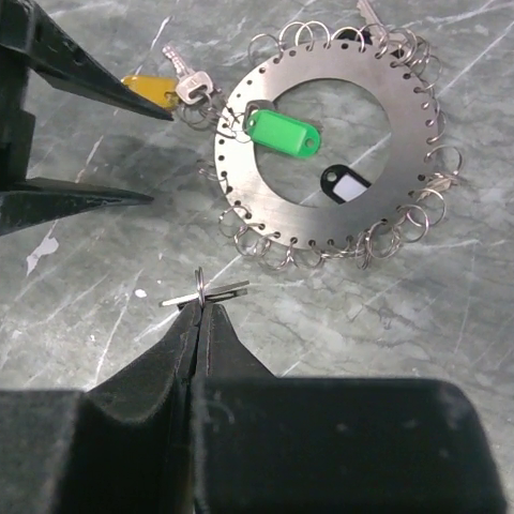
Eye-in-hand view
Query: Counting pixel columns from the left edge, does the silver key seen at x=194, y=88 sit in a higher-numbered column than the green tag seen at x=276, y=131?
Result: no
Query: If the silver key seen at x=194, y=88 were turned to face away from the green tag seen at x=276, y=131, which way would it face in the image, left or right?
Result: left
